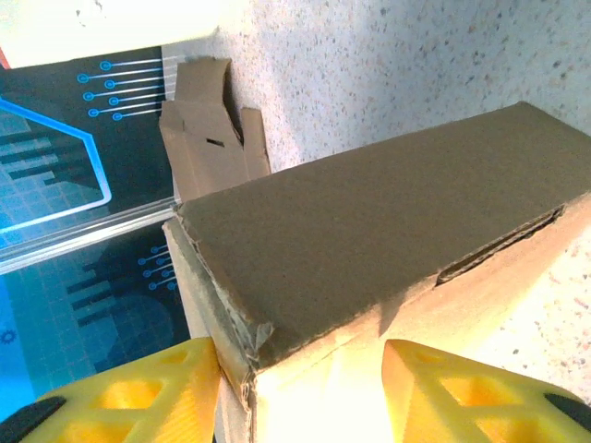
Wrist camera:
[request] Seen from the camera, which is farther off, the spot at (182,113) or the spot at (290,275)?
[reply] The spot at (182,113)
[request] Compare the depth of the spot at (189,386) and the spot at (361,178); which is closer to the camera?
[reply] The spot at (189,386)
[request] How far from the camera would you say the spot at (476,17) is? (in m)
[reply] 0.164 m
[request] What depth does the camera see the spot at (337,389) at? (in m)
[reply] 0.096 m
[request] How much distance separates the camera from the spot at (133,345)? (in m)
[reply] 0.790 m
